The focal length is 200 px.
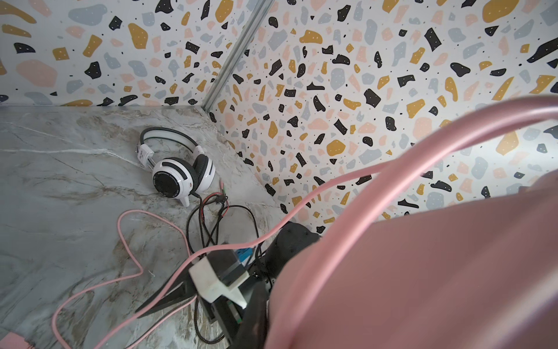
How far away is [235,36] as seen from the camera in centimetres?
68.3

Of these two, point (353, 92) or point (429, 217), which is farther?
point (353, 92)

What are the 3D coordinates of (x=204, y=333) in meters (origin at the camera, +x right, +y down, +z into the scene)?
(-0.144, 0.285, 0.398)

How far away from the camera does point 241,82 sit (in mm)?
780

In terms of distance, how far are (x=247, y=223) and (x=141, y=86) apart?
19.58 inches

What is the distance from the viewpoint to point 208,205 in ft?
1.880

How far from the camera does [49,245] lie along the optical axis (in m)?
0.319

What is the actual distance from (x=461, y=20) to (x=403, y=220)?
731mm

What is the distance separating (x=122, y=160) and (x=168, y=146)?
5.31 inches

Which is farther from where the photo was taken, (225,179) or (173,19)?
(225,179)

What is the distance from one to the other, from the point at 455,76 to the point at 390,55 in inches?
7.04

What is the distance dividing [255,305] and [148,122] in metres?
0.670

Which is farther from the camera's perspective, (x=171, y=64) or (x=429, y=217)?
(x=171, y=64)

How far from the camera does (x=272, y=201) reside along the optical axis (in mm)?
797

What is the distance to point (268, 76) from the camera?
73.6cm

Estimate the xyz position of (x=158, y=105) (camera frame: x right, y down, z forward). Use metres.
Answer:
(-0.405, -0.254, 0.679)

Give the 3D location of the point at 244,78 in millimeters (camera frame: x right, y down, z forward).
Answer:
(-123, -386, 772)

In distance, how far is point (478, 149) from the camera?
569 mm

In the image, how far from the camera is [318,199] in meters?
0.811

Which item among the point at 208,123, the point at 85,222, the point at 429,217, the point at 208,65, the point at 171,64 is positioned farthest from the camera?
the point at 208,123

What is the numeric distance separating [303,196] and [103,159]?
2.133ft

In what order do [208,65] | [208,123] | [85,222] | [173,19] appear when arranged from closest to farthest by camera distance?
1. [85,222]
2. [173,19]
3. [208,65]
4. [208,123]

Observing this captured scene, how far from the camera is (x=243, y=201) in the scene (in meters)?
0.683
